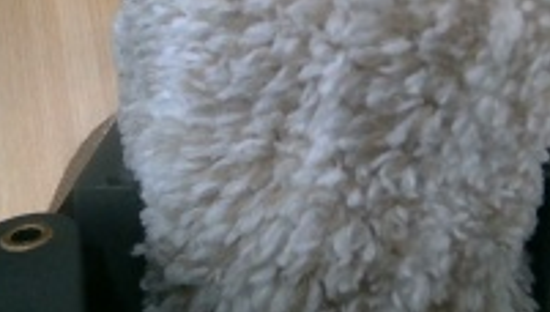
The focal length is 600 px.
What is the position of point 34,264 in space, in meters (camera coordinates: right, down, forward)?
(-0.026, 0.011, 0.065)

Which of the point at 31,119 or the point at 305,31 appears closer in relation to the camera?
the point at 305,31

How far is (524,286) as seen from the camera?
0.08m

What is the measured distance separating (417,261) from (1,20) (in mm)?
181

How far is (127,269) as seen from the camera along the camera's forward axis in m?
0.07

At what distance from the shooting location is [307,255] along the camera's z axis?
0.07 meters

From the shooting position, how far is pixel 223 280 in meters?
0.07

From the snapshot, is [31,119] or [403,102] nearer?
[403,102]

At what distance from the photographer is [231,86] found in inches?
2.68

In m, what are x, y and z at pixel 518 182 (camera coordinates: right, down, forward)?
(0.030, 0.003, 0.072)

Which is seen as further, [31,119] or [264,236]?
[31,119]

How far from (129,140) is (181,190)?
1.0 cm

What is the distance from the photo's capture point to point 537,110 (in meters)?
0.07

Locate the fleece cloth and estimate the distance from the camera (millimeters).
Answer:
[359, 83], 66 millimeters

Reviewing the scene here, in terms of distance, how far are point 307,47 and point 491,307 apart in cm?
3.8

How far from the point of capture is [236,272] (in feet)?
0.23

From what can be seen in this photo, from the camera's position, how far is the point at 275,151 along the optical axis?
2.72 inches

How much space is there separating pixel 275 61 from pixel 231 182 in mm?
15
